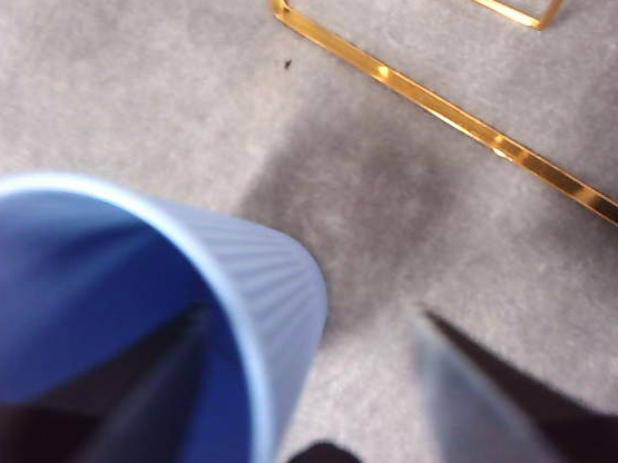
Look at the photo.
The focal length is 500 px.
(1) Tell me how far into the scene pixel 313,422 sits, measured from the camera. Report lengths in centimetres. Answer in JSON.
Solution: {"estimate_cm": 18.8}
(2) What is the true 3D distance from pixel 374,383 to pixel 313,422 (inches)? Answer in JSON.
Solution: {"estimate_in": 1.1}
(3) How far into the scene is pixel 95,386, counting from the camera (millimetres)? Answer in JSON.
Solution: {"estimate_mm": 86}
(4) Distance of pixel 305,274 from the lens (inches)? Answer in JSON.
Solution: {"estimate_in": 6.1}
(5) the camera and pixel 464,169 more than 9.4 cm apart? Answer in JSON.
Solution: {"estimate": true}
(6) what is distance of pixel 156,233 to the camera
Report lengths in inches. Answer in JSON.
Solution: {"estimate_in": 6.0}
